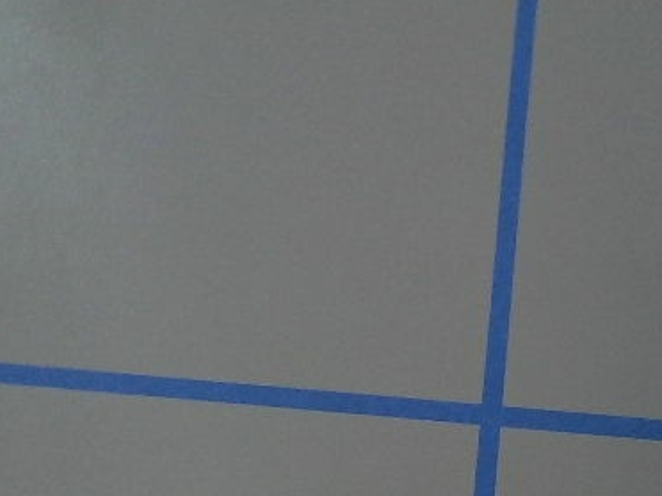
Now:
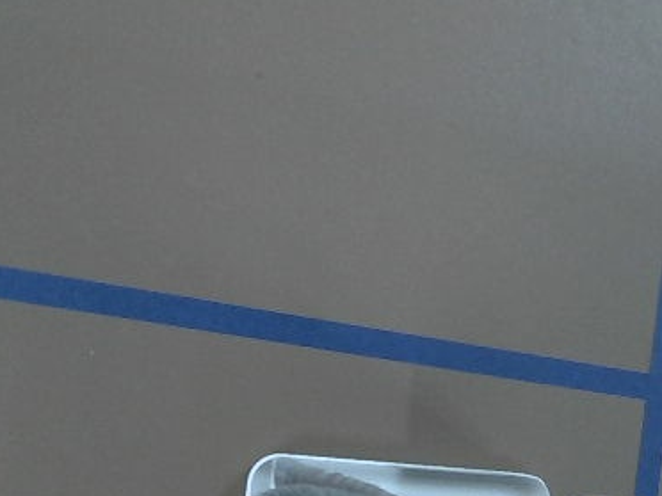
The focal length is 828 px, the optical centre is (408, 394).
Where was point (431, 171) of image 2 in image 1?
out of view
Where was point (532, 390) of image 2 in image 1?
out of view
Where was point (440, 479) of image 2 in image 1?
out of view
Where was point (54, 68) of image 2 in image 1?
out of view
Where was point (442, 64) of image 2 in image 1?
out of view
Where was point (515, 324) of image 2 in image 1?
out of view
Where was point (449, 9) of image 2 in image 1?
out of view
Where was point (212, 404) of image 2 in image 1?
out of view
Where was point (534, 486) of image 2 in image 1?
out of view
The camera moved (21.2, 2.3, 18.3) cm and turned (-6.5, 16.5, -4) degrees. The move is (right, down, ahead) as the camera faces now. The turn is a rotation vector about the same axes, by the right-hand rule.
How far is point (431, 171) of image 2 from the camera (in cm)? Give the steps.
Match in image 1: out of view, so can't triangulate
Estimated depth ≈ 28.9 cm
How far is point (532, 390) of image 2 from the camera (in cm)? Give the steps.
Match in image 1: out of view, so can't triangulate
Estimated depth ≈ 29.9 cm
